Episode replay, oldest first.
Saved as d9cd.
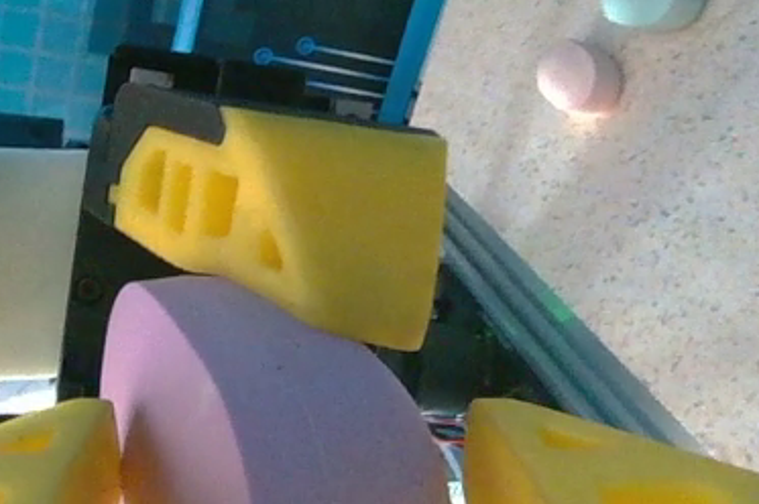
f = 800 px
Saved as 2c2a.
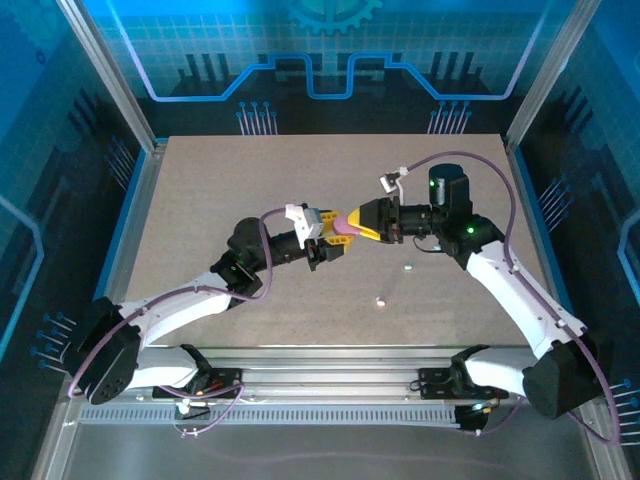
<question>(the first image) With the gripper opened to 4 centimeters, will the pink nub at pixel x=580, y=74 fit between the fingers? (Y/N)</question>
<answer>N</answer>
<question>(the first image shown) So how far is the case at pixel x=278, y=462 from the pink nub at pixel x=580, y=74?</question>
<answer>approximately 45.5 centimeters</answer>
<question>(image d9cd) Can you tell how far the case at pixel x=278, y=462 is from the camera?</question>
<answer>approximately 7.4 centimeters</answer>
